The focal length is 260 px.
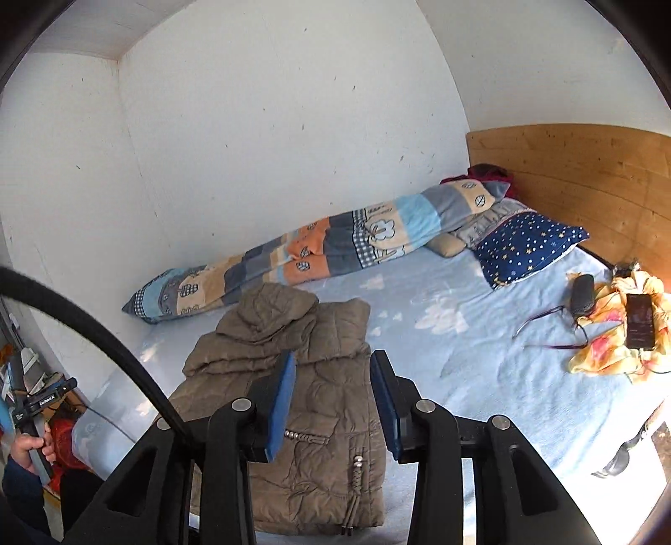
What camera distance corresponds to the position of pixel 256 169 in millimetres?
1214

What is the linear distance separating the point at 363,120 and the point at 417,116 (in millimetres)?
281

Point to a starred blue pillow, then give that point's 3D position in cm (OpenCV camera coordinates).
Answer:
(529, 247), at (53.1, -11.2, 53.2)

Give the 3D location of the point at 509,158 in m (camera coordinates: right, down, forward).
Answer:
(0.719, -0.524, 0.749)

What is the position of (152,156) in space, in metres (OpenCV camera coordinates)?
(-1.089, -0.810, 1.130)

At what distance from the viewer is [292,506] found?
26.9 cm

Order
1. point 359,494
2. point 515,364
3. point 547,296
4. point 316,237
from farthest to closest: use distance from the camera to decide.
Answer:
point 316,237 → point 547,296 → point 515,364 → point 359,494

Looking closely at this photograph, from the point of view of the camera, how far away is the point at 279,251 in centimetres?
103.7

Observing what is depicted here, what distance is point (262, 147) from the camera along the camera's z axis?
1.154 metres

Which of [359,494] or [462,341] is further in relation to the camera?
[462,341]

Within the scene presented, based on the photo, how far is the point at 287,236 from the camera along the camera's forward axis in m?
1.262

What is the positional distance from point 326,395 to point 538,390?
14.92 inches

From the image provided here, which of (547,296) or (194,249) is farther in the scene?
(194,249)

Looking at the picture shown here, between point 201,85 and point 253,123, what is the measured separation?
0.431 metres

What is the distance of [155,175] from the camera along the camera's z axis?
119.3cm

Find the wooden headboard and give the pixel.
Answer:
(587, 185)

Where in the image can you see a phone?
(639, 327)

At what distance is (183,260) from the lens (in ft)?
4.806

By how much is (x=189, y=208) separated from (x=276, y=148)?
629 mm

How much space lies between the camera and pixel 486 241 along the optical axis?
701 mm
